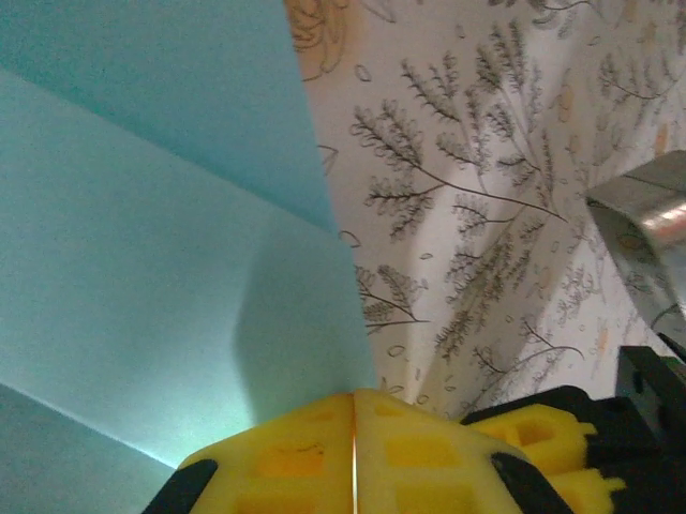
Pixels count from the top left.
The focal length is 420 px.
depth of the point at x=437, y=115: 4.3 in.
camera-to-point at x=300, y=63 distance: 3.2 in.
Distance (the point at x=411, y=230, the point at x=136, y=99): 2.8 in.
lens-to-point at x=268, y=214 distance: 3.0 in.
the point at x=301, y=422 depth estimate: 3.0 in.
